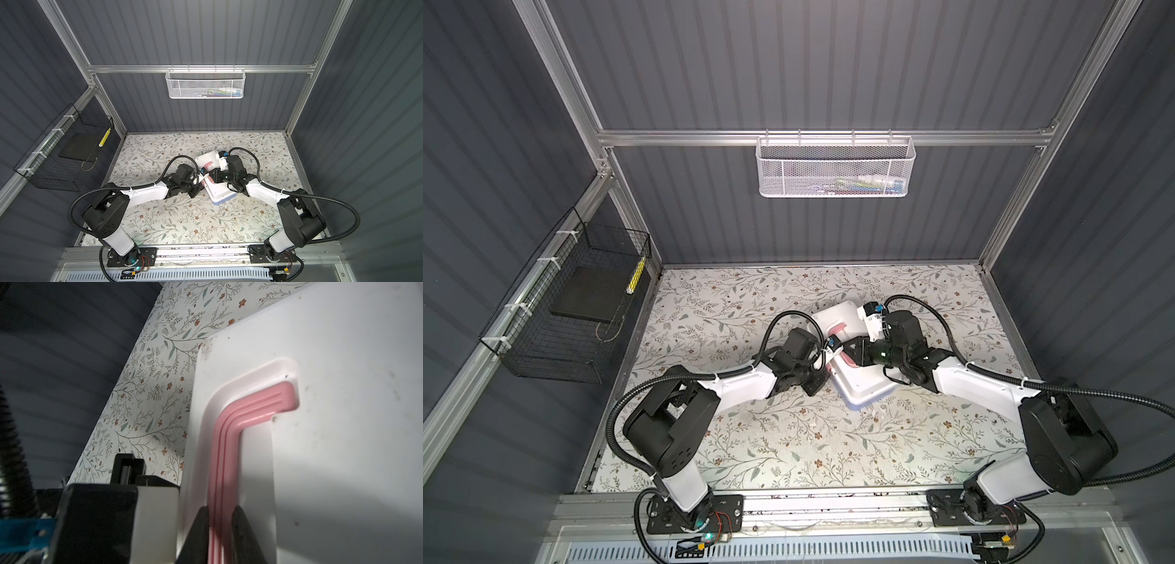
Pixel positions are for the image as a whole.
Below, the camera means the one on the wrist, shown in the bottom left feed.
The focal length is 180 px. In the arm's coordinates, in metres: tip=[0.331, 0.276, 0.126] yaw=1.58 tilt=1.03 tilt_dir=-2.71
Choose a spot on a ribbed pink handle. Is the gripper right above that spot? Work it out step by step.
Ribbed pink handle: at (228, 430)
Spot straight below the gripper: (218, 517)
Gap right in the image ≈ 0.008 m
Gap up in the image ≈ 0.043 m
Image right, in the arm's axes = (cos(yaw), sin(yaw)) = (cos(1.58), sin(1.58)) = (-0.009, 1.000)
Image up, in the arm's axes = (-sin(yaw), cos(yaw)) = (-1.000, -0.009)
Move = gap right × image right + gap up × image up = 0.008 × (-0.009, 1.000) + 0.043 × (-1.000, -0.009) = (-0.043, 0.008) m
Goal = tip + move = (0.331, 0.276) + (-0.043, 0.008) = (0.288, 0.284) m
Length of the move = √((-0.043)² + 0.008²) = 0.044 m
Lined up (within 0.02 m)? 0.044 ≥ 0.02, so no
